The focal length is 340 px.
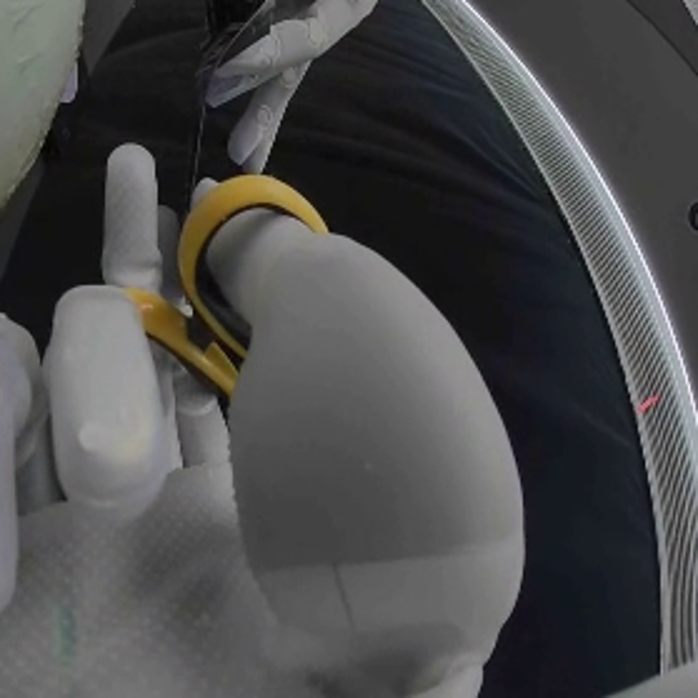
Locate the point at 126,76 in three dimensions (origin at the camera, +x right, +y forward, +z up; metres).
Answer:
(-0.614, 0.695, 0.648)

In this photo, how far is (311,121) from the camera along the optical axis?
0.891 meters

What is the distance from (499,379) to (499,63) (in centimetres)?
143.9

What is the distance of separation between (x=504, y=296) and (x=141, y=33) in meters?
1.377

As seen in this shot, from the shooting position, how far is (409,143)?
3.423 ft

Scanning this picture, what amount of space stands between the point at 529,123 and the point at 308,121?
117.0 centimetres

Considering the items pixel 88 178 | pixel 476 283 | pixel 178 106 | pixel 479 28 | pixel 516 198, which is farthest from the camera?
pixel 479 28

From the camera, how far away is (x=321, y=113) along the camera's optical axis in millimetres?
922

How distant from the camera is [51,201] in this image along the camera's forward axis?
48.1 cm

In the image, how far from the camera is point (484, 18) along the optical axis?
4.963 feet

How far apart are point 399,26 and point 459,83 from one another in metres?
0.422

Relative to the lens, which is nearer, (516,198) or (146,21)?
(146,21)

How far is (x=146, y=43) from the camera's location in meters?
0.778

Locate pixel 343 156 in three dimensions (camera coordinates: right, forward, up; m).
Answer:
(0.003, 0.886, 0.424)

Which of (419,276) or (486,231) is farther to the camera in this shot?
(486,231)

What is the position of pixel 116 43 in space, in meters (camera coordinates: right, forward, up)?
(-0.716, 0.731, 0.821)

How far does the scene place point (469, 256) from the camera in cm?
96.2

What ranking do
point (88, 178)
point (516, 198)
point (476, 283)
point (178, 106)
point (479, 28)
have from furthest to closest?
point (479, 28), point (516, 198), point (476, 283), point (178, 106), point (88, 178)

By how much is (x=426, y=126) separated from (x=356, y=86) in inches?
10.99

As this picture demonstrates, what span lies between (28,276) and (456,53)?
213.5 centimetres

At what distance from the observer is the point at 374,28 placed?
1.357 meters

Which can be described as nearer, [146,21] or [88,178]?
[88,178]

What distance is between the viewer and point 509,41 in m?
1.414
